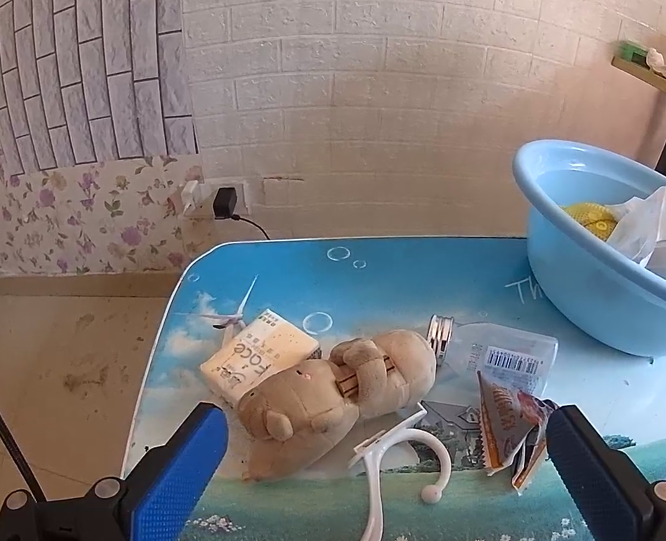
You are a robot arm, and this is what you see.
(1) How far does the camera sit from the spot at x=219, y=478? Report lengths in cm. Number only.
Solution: 18.2
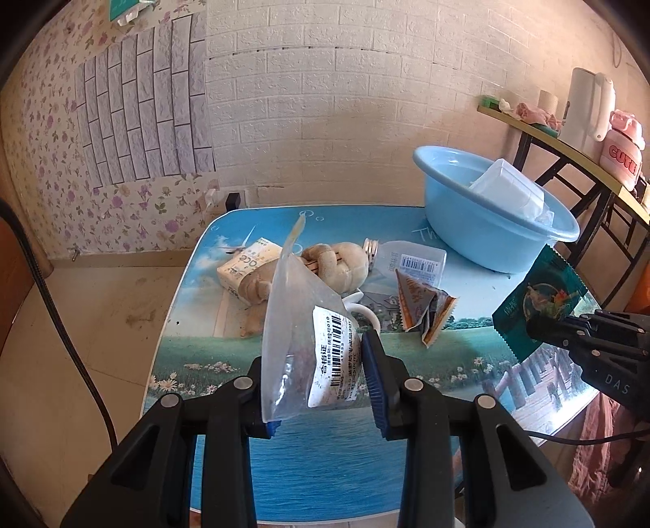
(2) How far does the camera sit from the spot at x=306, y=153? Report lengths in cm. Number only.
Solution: 73.6
